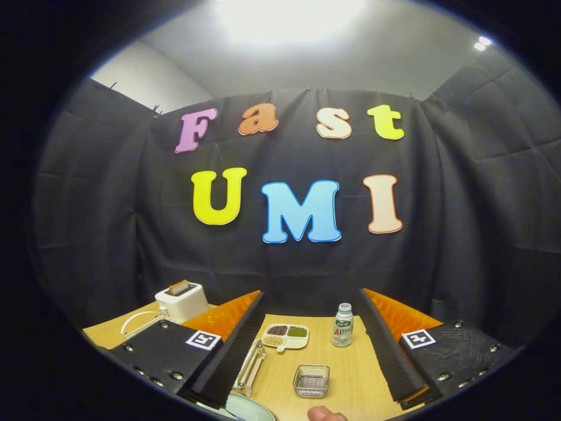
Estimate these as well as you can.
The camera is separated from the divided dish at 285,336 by 0.514 meters.
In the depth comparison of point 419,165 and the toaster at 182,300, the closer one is the toaster at 182,300.
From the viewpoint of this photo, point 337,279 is 0.757 meters away.
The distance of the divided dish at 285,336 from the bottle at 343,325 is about 0.223 meters.
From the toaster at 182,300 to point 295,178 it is 0.727 meters.
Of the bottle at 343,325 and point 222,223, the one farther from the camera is point 222,223.
